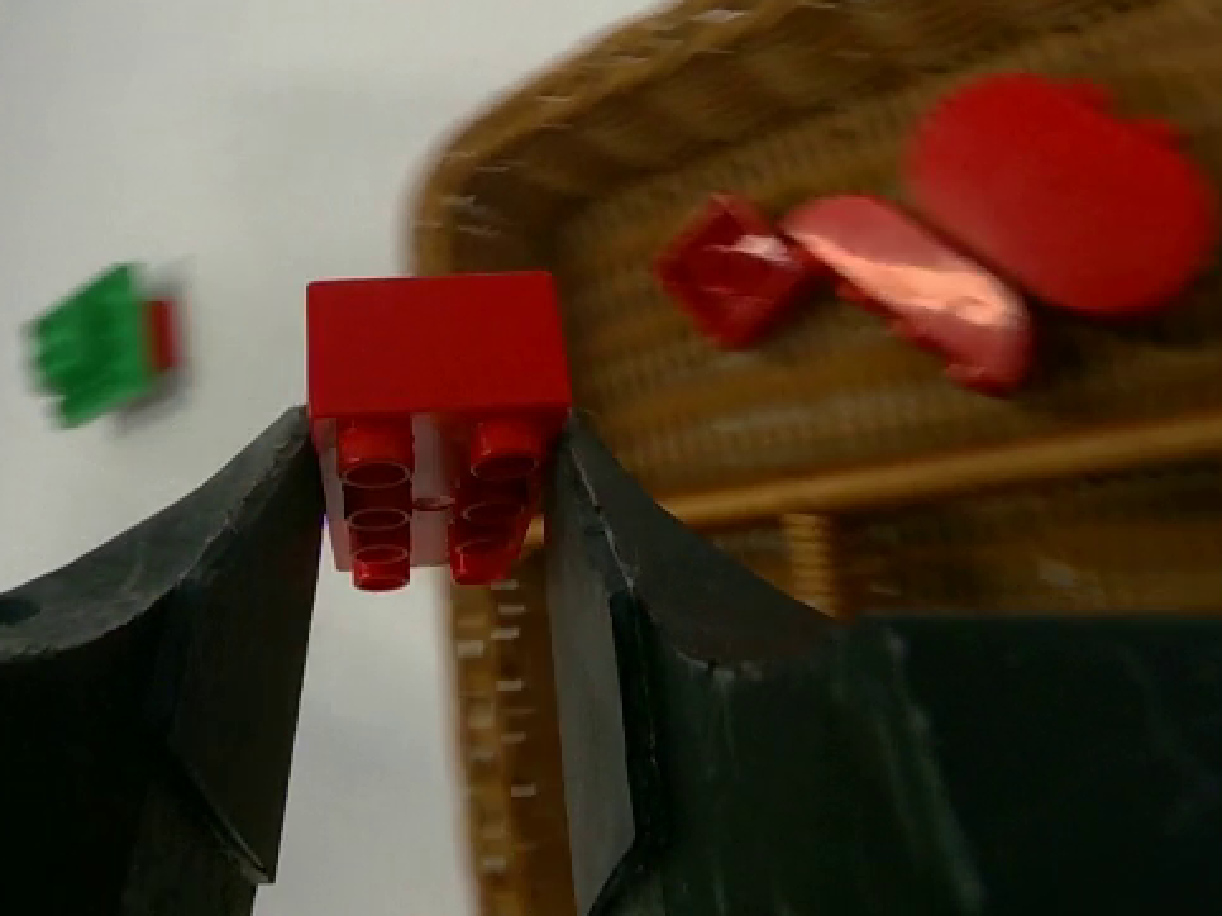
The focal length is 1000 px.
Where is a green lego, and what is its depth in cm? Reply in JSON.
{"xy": [87, 342], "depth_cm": 45.1}
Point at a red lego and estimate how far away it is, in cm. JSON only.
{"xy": [441, 398], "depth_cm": 12.2}
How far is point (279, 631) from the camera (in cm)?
11.2
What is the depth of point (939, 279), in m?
0.224
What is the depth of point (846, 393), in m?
0.266
